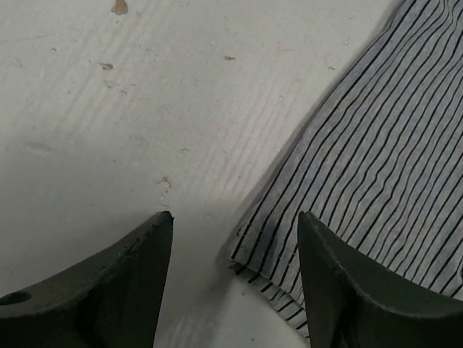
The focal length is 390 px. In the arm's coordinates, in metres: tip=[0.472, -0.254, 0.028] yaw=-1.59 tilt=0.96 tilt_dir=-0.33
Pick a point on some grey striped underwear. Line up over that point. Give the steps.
Grey striped underwear: pixel (430, 160)
Spot straight below the gripper: (223, 214)
Offset right in the picture ~ 0.122 m
Offset up in the picture ~ 0.024 m
Picture right, in the arm's axes = (cos(yaw), sin(yaw)) = (cos(-1.59), sin(-1.59)) = (-0.019, -1.000)
Picture up, in the arm's axes = (-sin(yaw), cos(yaw)) = (1.000, -0.019)
Move = offset right * picture right + offset up * picture up = 0.122 * (-0.019, -1.000) + 0.024 * (1.000, -0.019) = (0.022, -0.122) m
New position = tip + move = (0.472, -0.254) + (0.022, -0.122) = (0.494, -0.376) m
Distance to move = sqrt(0.022**2 + (-0.122)**2) = 0.124 m
Lined up already (within 0.02 m)? 0.124 >= 0.02, so no
